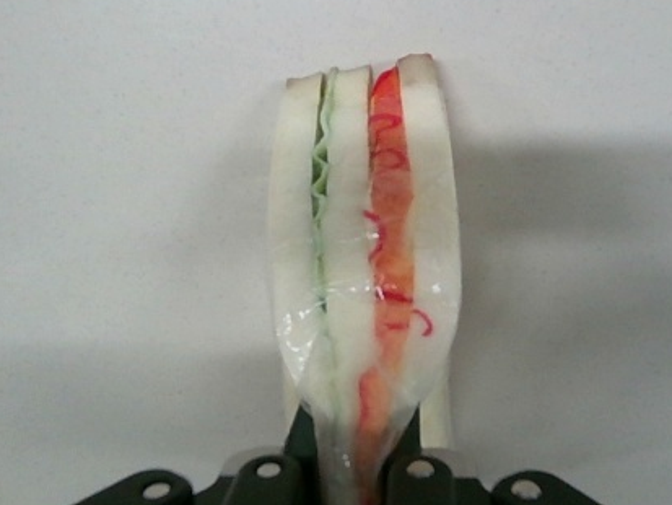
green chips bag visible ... 0.
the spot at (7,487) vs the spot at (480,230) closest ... The spot at (480,230).
